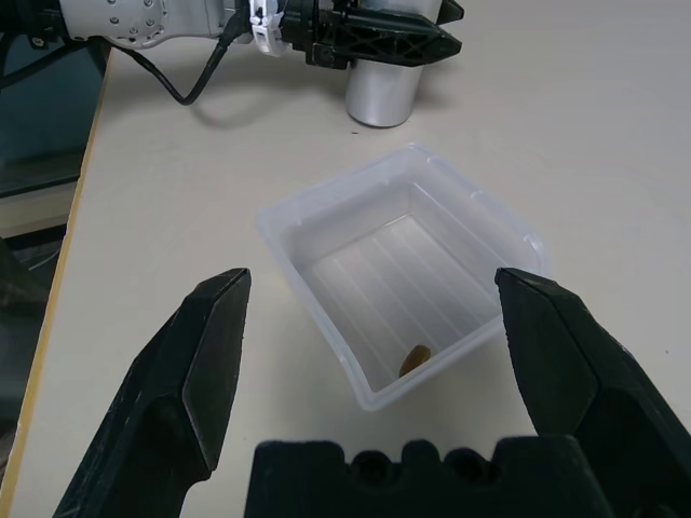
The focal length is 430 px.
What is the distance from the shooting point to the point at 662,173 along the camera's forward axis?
270 millimetres

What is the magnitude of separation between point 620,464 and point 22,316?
1.141 metres

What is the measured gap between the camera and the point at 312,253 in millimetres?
239

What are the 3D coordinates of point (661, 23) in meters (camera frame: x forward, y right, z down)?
(0.411, 0.315, -0.227)

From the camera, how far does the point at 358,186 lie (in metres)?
0.242

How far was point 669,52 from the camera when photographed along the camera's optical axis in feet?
1.219

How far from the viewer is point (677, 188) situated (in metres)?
0.260

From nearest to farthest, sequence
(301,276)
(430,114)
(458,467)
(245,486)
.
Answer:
(458,467), (245,486), (301,276), (430,114)

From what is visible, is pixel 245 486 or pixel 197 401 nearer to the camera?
pixel 197 401

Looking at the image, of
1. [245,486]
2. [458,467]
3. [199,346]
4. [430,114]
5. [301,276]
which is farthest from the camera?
[430,114]

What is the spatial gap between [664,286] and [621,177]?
8.9 cm

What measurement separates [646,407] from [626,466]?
0.037 ft

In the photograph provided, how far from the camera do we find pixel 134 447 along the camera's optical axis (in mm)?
66

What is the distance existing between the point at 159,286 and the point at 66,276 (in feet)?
0.187

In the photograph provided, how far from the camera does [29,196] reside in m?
1.234

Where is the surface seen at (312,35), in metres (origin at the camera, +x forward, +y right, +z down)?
(0.282, -0.016, -0.148)

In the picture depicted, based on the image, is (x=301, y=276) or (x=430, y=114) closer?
(x=301, y=276)

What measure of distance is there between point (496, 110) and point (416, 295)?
19.8 cm

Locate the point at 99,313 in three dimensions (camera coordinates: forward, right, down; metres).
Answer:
(0.224, -0.126, 0.030)

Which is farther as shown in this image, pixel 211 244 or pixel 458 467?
pixel 211 244

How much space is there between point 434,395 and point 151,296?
156mm

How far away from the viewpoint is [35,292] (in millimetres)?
961

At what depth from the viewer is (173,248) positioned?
255mm
